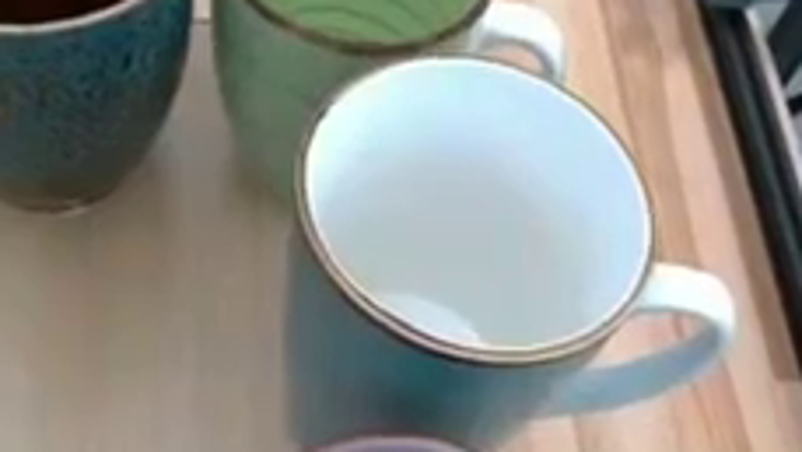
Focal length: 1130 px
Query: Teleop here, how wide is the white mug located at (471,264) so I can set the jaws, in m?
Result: 0.090 m
